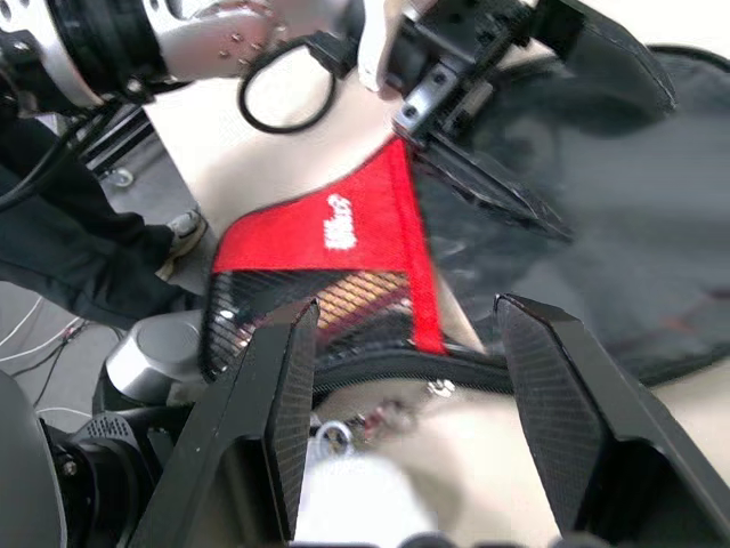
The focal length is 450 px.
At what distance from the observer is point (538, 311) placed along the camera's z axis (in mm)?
91

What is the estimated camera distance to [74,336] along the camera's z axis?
1.350 meters

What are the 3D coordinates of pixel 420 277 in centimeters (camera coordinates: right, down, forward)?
(2.9, 0.2, 21.4)

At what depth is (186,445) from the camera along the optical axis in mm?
62

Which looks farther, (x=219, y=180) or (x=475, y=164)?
(x=219, y=180)

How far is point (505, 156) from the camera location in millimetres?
234

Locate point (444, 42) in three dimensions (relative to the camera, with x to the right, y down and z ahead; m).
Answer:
(0.036, -0.098, 0.189)

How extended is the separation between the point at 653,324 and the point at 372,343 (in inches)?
4.65

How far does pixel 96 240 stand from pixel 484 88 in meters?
0.957

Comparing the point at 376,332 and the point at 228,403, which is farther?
the point at 376,332

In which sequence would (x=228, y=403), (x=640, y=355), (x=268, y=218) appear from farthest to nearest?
(x=268, y=218) → (x=640, y=355) → (x=228, y=403)

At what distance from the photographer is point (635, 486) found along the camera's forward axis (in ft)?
0.204

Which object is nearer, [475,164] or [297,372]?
[297,372]

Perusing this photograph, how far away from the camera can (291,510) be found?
0.070m

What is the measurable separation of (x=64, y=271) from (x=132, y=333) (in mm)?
620

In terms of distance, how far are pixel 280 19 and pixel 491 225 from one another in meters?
0.146

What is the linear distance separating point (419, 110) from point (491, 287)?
86 mm

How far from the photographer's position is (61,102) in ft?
0.755

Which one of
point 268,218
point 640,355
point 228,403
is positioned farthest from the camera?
point 268,218

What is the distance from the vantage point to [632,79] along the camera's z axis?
0.203 m

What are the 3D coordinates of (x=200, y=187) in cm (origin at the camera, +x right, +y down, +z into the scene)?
(-11.8, -6.4, 33.2)

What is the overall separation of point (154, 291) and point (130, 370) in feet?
2.267

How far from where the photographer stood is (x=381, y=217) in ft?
0.768
